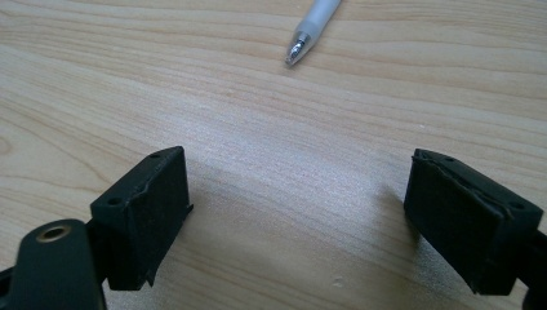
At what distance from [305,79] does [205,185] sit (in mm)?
65

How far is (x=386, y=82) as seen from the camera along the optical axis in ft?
0.421

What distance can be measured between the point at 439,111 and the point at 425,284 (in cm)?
7.2

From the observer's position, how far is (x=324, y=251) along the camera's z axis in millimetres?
94

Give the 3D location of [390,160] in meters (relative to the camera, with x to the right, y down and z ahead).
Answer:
(0.046, 0.002, 0.110)

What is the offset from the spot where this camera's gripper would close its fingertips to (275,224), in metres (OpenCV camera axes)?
(-0.008, 0.018, -0.014)

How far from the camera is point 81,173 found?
0.351 feet

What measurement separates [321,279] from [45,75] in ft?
0.489

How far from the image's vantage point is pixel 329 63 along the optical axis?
133 mm

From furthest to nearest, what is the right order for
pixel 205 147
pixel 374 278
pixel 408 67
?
1. pixel 408 67
2. pixel 205 147
3. pixel 374 278

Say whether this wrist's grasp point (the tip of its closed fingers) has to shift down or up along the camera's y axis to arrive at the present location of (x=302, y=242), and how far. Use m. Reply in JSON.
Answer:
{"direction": "down", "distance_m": 0.023}

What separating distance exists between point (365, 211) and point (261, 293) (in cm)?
4.6

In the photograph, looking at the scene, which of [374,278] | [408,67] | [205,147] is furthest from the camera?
[408,67]

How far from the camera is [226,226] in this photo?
98 mm

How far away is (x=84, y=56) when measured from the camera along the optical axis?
0.443 ft

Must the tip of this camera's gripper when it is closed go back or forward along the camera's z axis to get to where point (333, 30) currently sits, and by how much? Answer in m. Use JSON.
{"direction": "forward", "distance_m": 0.032}

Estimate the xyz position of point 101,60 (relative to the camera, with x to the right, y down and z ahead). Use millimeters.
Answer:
(-83, -46, 134)

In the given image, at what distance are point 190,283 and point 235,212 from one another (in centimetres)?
2.7

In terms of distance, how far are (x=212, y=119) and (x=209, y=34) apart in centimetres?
5.3

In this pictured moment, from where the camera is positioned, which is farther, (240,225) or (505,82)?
(505,82)

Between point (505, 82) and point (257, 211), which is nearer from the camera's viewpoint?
point (257, 211)

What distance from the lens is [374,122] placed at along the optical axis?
11.8 cm

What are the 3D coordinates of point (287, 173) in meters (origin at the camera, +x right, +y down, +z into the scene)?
(0.005, 0.007, 0.107)

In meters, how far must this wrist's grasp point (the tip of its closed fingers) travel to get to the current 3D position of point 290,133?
0.016

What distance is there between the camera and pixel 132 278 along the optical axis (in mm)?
64

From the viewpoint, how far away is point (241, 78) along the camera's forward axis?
12.9cm
